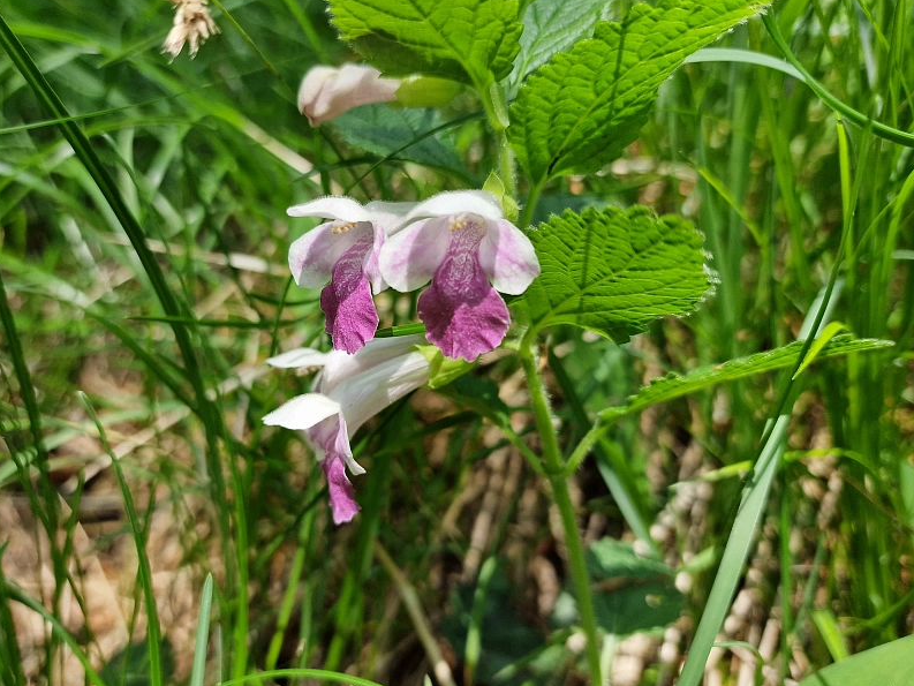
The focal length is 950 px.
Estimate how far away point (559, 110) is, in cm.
16.5
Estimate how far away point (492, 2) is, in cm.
15.4
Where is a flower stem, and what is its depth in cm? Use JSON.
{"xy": [568, 514], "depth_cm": 19.4}
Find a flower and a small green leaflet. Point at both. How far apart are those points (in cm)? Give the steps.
Flower: at (347, 404), depth ≈ 18.8 cm
Small green leaflet: at (734, 371), depth ≈ 16.5 cm
Difference across the image ≈ 6.8 cm
Depth difference = 18.8 - 16.5 = 2.3 cm
Total distance = √(difference across the image² + depth difference²) = √(6.8² + 2.3²) = 7.2 cm
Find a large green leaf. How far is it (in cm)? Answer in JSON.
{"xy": [616, 78], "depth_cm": 15.8}
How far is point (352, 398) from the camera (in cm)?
18.8
